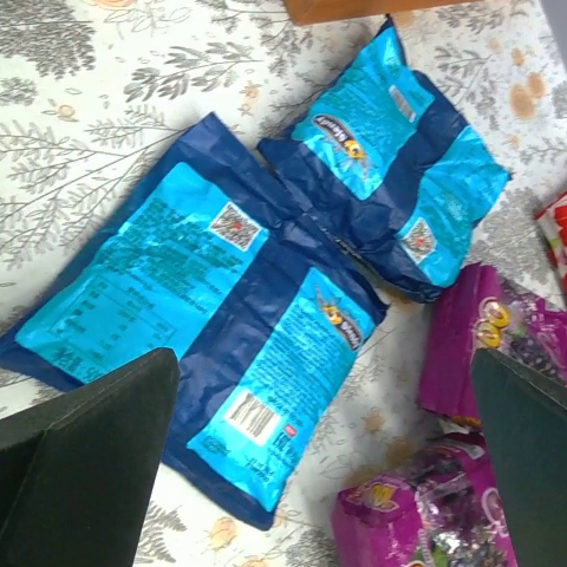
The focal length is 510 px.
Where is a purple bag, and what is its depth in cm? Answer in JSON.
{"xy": [489, 313], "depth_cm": 40.7}
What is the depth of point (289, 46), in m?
0.407
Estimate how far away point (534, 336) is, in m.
0.428
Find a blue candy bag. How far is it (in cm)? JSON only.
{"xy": [212, 277], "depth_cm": 31.6}
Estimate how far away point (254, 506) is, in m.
0.316
